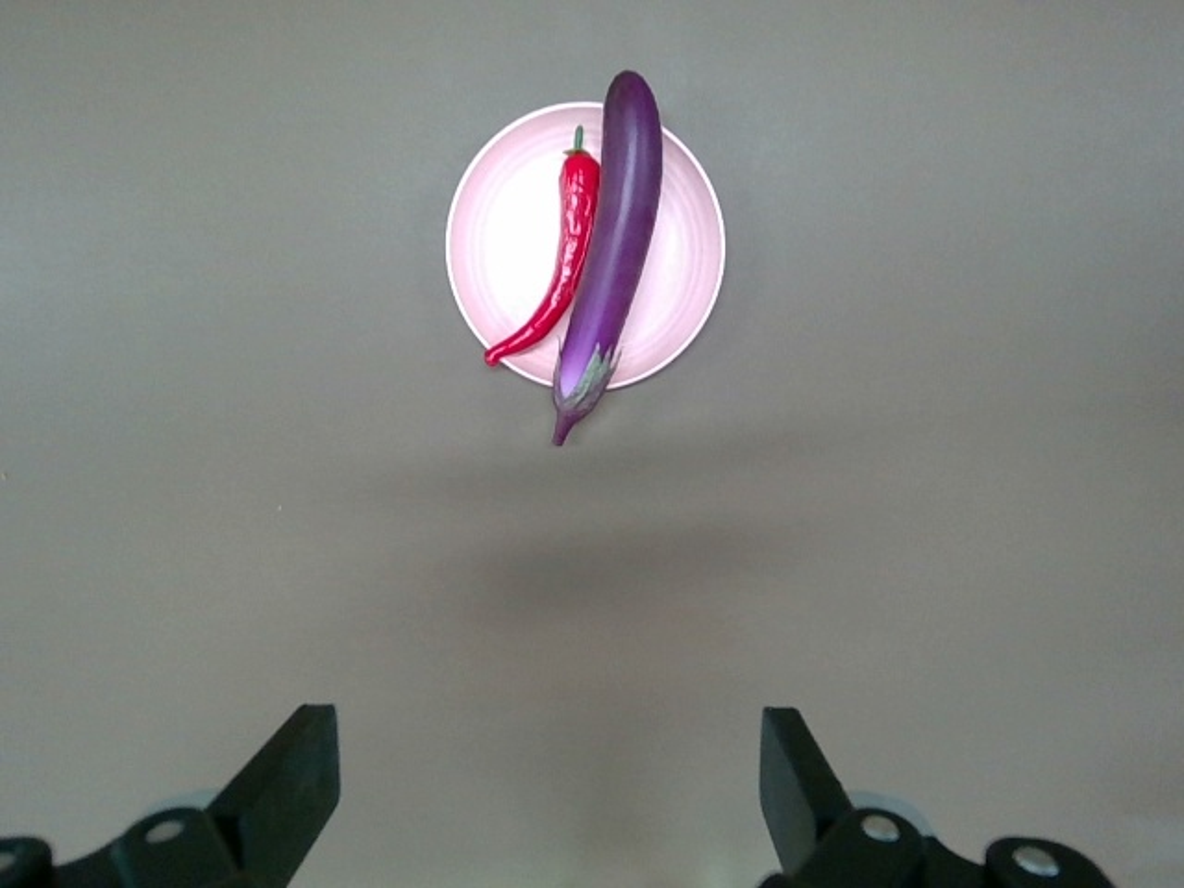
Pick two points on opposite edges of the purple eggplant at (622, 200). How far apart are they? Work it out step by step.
Real span ≈ 22.1 cm
Opposite edges: (583, 417), (644, 81)
Span in pixels = √((644 − 583)² + (417 − 81)²) = 341 px
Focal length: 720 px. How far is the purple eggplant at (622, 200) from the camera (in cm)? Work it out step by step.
Depth = focal length × real span / span in pixels = 720 × 22.1 / 341 = 46.7 cm
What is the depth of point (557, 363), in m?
0.495
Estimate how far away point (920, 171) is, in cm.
51.2
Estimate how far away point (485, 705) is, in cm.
60.2
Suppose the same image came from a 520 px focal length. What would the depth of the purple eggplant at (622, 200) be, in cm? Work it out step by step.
Depth = focal length × real span / span in pixels = 520 × 22.1 / 341 = 33.7 cm
